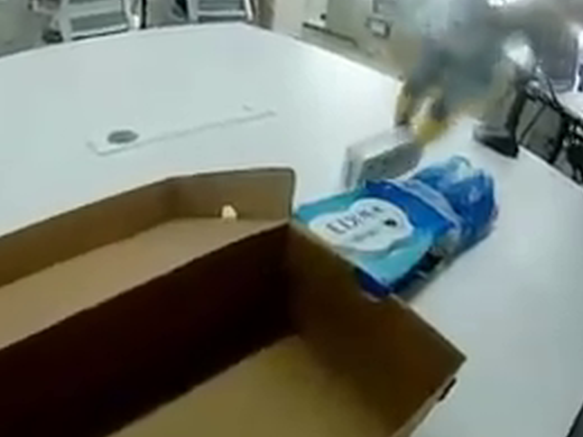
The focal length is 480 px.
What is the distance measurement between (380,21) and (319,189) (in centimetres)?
417.4

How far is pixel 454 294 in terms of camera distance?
0.45 metres

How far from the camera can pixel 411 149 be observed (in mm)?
567

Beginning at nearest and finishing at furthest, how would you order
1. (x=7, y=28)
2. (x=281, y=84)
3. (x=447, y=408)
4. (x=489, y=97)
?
(x=447, y=408) < (x=489, y=97) < (x=281, y=84) < (x=7, y=28)

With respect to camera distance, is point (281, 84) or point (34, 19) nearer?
point (281, 84)

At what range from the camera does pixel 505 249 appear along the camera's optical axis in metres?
0.54

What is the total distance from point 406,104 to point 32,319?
0.47 metres

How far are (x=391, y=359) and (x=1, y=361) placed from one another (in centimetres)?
23.5

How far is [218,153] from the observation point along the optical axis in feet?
1.94

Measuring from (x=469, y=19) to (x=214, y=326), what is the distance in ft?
1.28

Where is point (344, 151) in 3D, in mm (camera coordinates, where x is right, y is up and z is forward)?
(76, 94, 659)

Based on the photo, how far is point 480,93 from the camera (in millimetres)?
492

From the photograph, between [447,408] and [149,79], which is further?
[149,79]

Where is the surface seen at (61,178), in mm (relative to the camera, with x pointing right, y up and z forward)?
(-258, 53, 495)

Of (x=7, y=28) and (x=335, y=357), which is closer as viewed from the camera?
(x=335, y=357)

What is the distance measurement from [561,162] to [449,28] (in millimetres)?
1858

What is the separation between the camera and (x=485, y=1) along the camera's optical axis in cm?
43.2

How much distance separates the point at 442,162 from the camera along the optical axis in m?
0.55

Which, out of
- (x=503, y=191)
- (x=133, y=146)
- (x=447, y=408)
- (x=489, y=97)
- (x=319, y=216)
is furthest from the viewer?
(x=503, y=191)

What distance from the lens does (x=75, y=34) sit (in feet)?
7.57

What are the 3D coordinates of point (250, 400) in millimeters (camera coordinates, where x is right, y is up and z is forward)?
(-26, -123, 304)

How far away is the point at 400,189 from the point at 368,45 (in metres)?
4.32

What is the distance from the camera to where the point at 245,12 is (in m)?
3.13
